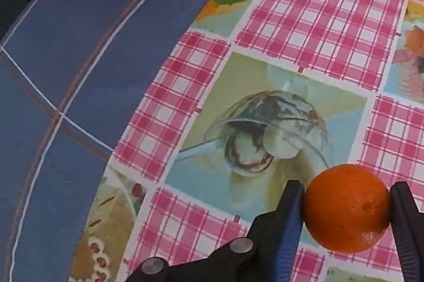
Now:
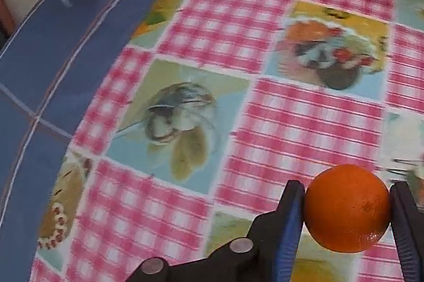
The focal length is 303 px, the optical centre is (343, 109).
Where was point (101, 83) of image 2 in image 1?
[154, 77]
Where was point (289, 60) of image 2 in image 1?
[412, 76]
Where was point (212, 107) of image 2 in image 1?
[319, 130]
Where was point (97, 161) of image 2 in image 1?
[152, 190]
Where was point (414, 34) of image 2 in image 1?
out of view
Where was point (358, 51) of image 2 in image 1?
out of view
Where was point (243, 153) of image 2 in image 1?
hidden
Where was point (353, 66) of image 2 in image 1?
out of view
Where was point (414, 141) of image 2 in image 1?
out of view
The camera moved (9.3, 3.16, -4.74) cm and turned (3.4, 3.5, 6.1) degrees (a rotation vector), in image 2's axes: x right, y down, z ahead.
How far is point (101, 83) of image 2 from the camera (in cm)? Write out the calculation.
In image 1: (154, 77)
Lens distortion: too large to triangulate
Estimated depth ≈ 24.9 cm
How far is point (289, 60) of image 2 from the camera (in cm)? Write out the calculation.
In image 1: (412, 76)
Lens distortion: small
Corrected for the turn = (412, 76) rotated by (-3.4, -3.5, -6.1) degrees = (390, 88)
Shift in x = 390 - 289 = 101 px
Pixels from centre = 390 - 343 = 47 px
Depth = (focal length · move right - pixels from centre · move ahead) / shift = (303 · 9.3 - 47 · (-4.74)) / 101 = (2817.9 - (-222.78)) / 101 = 3040.68 / 101 = 30.1 cm
